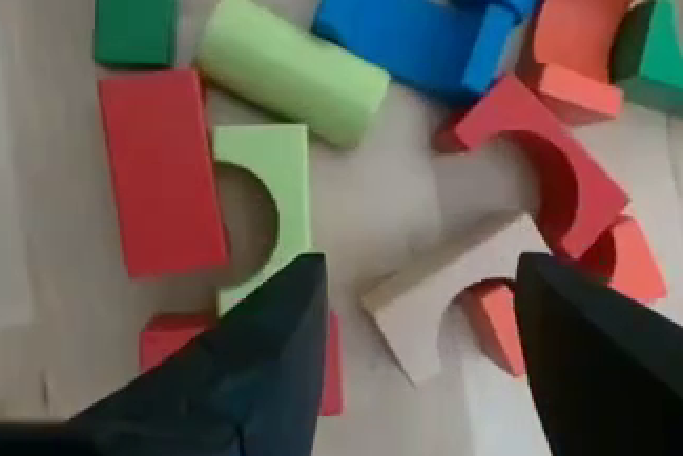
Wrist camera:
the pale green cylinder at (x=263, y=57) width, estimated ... 3 centimetres
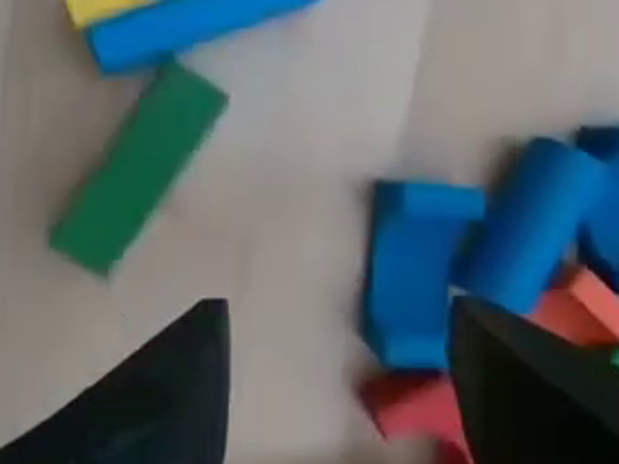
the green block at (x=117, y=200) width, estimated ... 2 centimetres
